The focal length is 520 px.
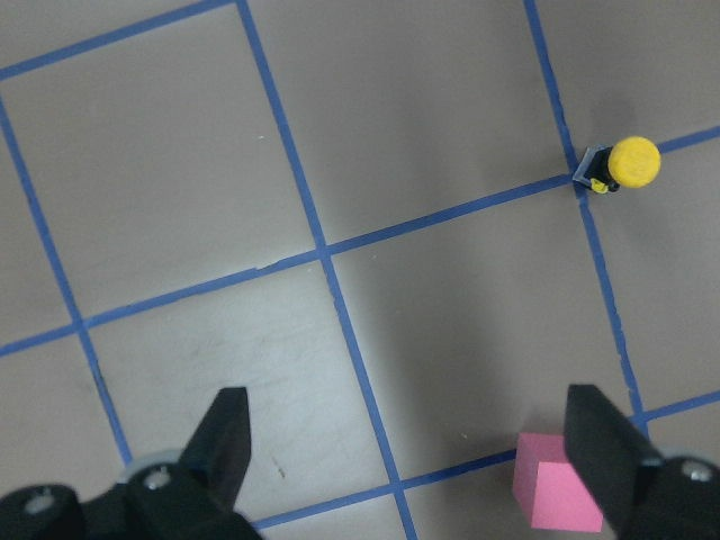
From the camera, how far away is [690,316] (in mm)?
481

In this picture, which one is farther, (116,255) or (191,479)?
(116,255)

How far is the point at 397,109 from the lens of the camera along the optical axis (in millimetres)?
471

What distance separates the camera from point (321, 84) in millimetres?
470

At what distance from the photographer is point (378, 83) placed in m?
0.47

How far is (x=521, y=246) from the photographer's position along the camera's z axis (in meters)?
0.48

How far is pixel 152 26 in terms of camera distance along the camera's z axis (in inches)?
18.35

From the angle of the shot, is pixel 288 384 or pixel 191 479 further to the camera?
pixel 288 384

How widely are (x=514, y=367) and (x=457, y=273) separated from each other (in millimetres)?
102

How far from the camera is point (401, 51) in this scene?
46.8 cm

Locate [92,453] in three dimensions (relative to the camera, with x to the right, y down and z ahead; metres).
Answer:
(-0.254, 0.171, 0.490)

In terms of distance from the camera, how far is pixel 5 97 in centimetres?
47.0

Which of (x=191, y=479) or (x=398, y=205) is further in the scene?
(x=398, y=205)

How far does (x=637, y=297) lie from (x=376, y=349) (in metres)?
0.24

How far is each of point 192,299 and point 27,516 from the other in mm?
407

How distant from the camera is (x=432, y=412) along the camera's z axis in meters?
0.49

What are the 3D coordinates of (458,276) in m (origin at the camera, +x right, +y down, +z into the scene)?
(0.088, 0.004, 0.479)

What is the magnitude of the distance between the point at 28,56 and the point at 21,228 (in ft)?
0.51

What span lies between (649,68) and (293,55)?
1.055 feet

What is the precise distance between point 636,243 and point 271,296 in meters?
0.34

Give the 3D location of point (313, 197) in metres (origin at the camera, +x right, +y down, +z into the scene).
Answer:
(-0.045, -0.068, 0.475)
